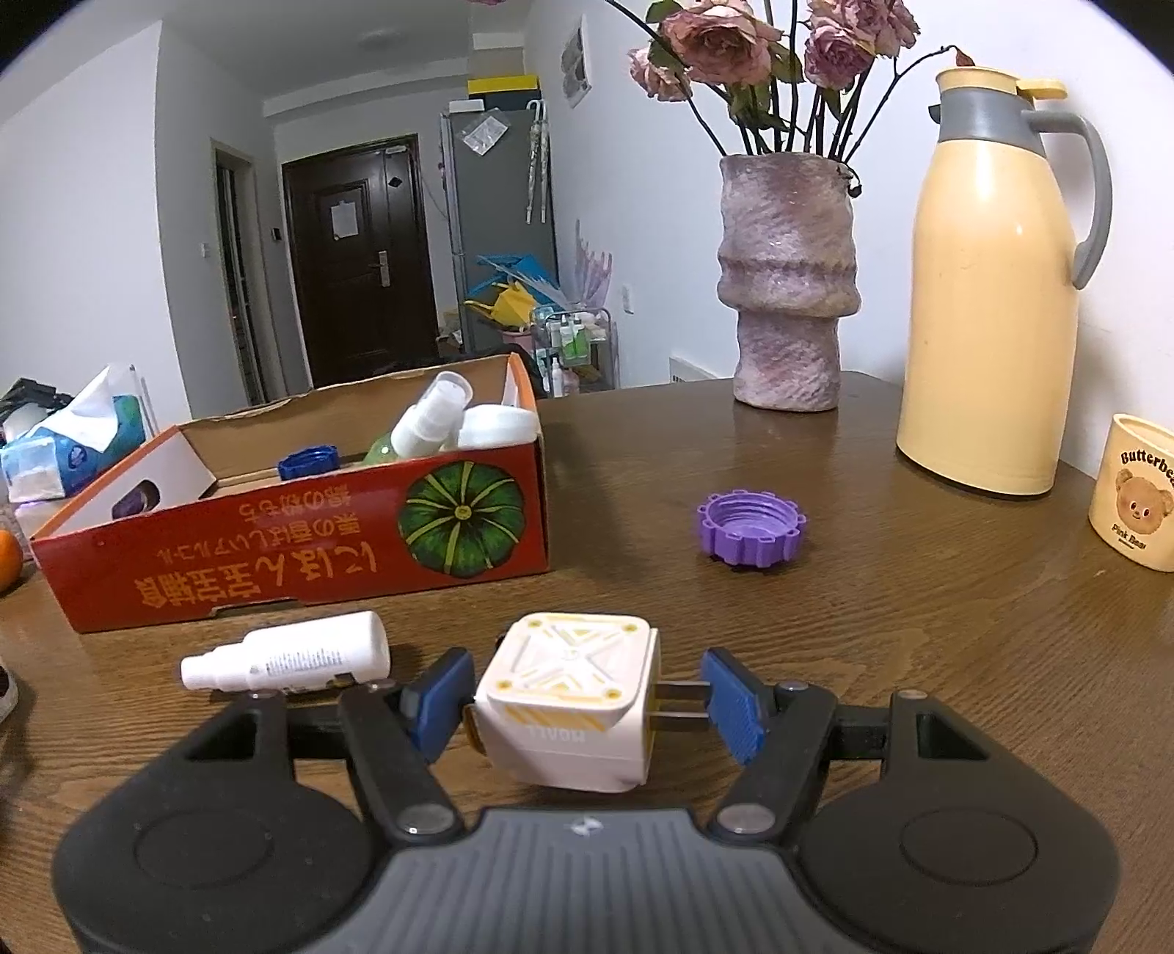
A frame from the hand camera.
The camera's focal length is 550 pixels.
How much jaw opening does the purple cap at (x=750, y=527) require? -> about 5.2 cm
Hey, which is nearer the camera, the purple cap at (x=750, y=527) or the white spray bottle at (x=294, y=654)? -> the white spray bottle
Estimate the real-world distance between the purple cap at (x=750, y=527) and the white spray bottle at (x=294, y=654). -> about 21.7 cm
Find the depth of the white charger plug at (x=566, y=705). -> about 11.0 cm
